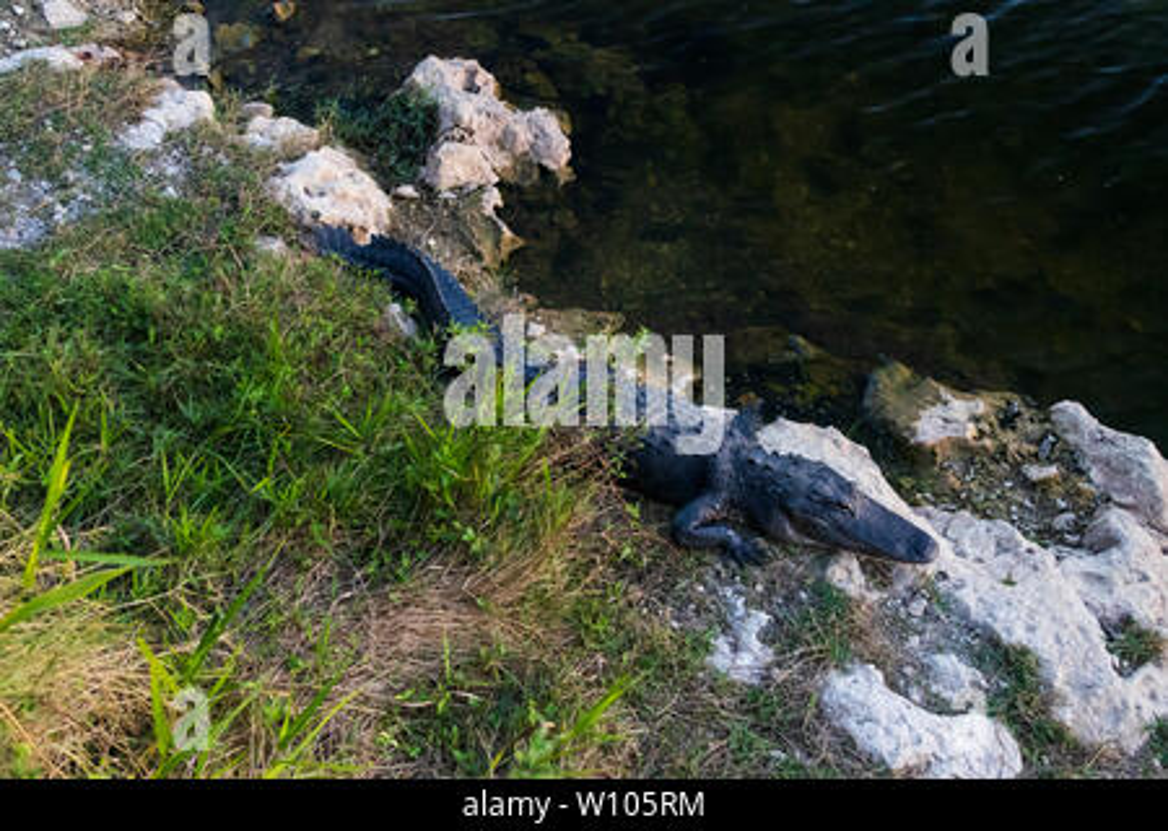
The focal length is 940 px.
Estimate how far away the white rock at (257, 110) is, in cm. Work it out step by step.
Opposite edges: (240, 111), (274, 108)
Physical size ≈ 21.5 cm
Apparent size = √((274 - 240)² + (111 - 108)²) = 34 px
Distance from the camera = focal length · physical size / apparent size = 940 · 21.5 / 34 = 594.4 cm
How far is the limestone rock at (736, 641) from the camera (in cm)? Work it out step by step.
Opposite edges: (733, 588), (733, 680)
Physical size ≈ 31.2 cm
Apparent size = 680 - 588 = 92 px
Distance from the camera = focal length · physical size / apparent size = 940 · 31.2 / 92 = 318.8 cm
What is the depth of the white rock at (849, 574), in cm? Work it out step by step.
Opposite edges: (826, 562), (883, 595)
Physical size ≈ 24.5 cm
Apparent size = √((883 - 826)² + (595 - 562)²) = 66 px
Distance from the camera = focal length · physical size / apparent size = 940 · 24.5 / 66 = 348.9 cm
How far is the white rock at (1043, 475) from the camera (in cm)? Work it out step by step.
Opposite edges: (1022, 473), (1060, 473)
Physical size ≈ 17.8 cm
Apparent size = 1060 - 1022 = 38 px
Distance from the camera = focal length · physical size / apparent size = 940 · 17.8 / 38 = 440.3 cm
